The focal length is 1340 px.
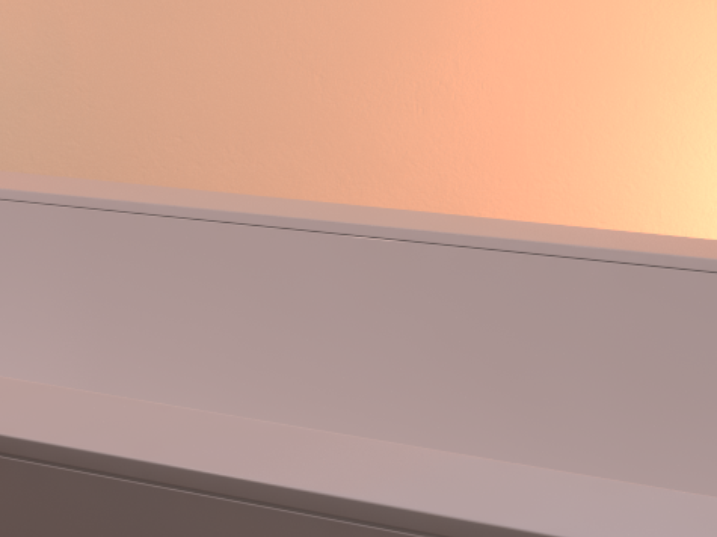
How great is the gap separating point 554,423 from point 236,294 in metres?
0.42

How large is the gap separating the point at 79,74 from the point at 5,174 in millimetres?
1726

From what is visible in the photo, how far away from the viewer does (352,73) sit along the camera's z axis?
3196 mm

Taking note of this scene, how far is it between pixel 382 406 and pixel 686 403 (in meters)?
0.36

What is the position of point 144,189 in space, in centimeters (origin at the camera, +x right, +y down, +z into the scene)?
(-28, -10, 175)

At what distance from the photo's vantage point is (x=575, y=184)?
304 cm

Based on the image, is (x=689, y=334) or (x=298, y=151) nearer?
(x=689, y=334)

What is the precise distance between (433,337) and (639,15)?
61.2 inches

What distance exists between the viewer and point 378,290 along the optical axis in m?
1.57

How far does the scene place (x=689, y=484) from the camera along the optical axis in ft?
4.84

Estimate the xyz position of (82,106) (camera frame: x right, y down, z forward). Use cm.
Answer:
(-72, -43, 354)

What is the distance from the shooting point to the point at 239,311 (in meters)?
1.66

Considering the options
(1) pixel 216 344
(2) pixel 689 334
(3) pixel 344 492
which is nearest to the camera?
(3) pixel 344 492

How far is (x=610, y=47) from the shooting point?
292cm

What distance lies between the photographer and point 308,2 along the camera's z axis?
3197 mm

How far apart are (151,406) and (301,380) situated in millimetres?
671

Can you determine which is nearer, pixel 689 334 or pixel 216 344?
pixel 689 334

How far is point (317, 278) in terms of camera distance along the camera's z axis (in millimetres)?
1601

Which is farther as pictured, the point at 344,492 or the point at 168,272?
the point at 168,272

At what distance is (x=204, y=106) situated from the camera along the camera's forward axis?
339cm

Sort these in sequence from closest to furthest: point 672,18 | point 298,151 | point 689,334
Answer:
point 689,334, point 672,18, point 298,151

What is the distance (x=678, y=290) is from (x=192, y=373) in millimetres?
632

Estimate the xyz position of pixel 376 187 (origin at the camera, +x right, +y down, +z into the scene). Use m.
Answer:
(0.04, -0.20, 3.25)
